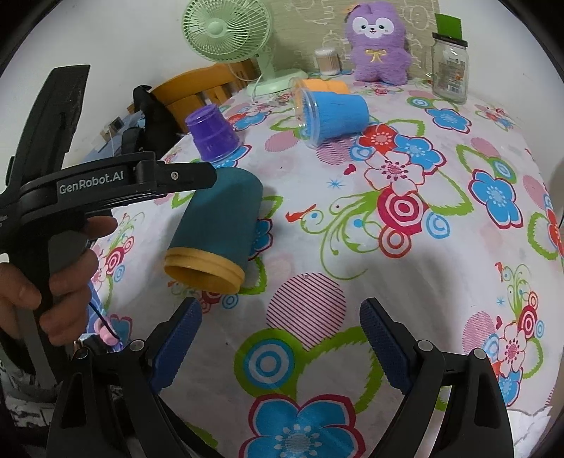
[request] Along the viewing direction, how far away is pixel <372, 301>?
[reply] The camera is 10 cm from pixel <372, 301>.
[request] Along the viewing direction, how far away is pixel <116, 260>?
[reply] The camera is 27 cm from pixel <116, 260>.
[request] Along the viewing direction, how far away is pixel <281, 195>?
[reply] The camera is 23 cm from pixel <281, 195>.
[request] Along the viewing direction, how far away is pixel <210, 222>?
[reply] The camera is 16 cm from pixel <210, 222>.
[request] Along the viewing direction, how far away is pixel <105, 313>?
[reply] The camera is 22 cm from pixel <105, 313>.
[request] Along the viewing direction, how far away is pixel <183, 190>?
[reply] The camera is 13 cm from pixel <183, 190>.
